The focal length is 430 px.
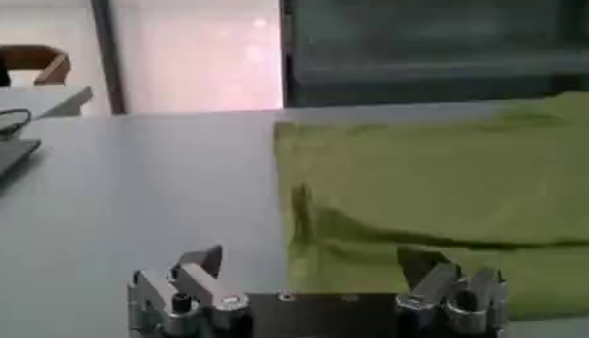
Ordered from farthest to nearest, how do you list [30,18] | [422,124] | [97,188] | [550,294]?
[30,18]
[422,124]
[97,188]
[550,294]

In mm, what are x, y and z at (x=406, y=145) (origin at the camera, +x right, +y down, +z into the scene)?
(114, -24, 443)

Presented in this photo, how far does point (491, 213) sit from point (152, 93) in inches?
63.50

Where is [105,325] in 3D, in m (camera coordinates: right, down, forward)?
(-0.101, 0.083, 0.229)

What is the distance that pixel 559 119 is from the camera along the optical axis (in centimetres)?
49.8

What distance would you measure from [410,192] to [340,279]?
12.7 cm

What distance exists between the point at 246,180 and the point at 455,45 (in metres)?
1.12

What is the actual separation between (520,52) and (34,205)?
1.23m

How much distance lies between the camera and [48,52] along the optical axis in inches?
58.98

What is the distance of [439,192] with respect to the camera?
1.144ft

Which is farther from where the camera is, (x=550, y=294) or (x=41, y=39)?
(x=41, y=39)

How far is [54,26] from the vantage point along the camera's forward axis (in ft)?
5.36

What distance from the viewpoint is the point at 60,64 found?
131.0 cm

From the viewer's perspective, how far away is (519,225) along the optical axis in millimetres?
302

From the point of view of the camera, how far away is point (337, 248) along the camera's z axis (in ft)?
0.93

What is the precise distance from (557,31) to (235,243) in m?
1.54

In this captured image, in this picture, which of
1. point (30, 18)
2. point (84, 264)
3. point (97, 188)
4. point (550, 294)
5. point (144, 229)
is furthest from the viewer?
point (30, 18)

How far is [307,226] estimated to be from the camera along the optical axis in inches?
12.07

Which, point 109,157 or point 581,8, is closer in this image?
point 109,157

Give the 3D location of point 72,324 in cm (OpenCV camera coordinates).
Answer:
(-11.9, 8.3, 23.1)

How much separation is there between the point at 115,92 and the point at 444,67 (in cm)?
126.8

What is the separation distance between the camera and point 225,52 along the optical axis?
163.6cm

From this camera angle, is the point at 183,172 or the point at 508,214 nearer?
the point at 508,214
